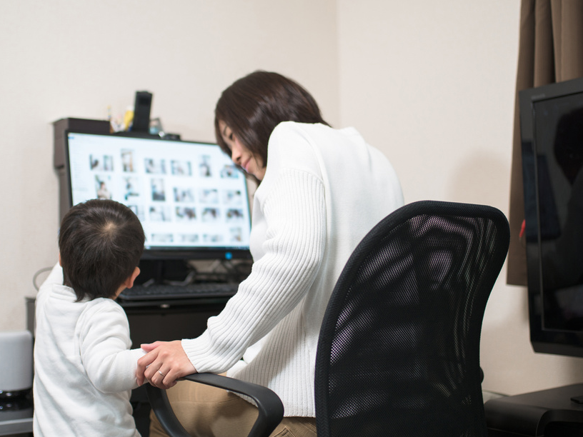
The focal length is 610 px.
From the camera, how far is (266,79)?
1.46 metres

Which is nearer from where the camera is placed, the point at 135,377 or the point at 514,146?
the point at 135,377

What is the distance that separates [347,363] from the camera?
2.89 ft

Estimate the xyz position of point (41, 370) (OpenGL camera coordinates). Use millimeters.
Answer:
(-493, -301, -1200)

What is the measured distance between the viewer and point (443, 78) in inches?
89.0

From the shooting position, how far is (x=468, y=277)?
1009 millimetres

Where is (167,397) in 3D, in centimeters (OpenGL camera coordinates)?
(-23, -33, -114)

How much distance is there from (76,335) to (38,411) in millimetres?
184

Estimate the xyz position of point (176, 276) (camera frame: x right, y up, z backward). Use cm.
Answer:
(-38, -19, -203)

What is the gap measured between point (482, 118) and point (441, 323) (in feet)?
4.34

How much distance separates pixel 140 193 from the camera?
6.23 ft

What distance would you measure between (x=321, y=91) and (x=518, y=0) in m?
0.89

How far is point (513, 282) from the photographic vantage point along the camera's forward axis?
1.83 meters

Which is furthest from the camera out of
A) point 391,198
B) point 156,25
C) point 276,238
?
point 156,25

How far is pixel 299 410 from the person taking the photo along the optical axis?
1.06 meters

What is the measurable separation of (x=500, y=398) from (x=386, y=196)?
610 millimetres

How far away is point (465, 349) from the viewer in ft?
3.48

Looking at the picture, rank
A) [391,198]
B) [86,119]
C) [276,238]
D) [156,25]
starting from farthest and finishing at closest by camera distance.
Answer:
[156,25]
[86,119]
[391,198]
[276,238]

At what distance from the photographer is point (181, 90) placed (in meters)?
2.25

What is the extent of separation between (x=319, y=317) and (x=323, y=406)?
0.26 metres

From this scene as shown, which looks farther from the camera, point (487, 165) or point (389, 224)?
point (487, 165)

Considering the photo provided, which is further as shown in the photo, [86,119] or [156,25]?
[156,25]

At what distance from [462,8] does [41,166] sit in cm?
155
